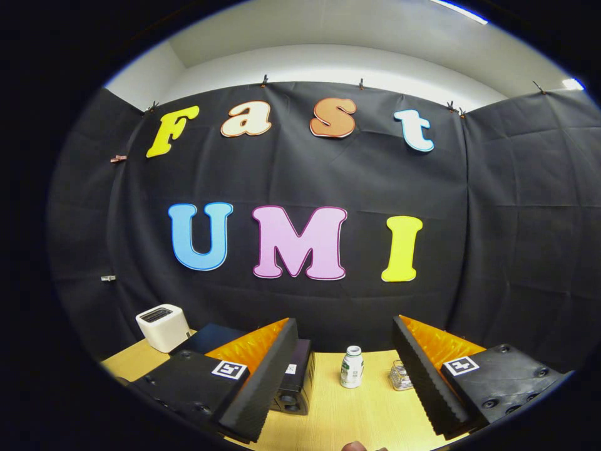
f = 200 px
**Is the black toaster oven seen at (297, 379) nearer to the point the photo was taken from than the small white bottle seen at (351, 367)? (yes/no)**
yes

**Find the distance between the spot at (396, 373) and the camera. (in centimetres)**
approximately 38.9 cm

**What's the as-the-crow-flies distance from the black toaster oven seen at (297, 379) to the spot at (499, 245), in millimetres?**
approximately 987 mm

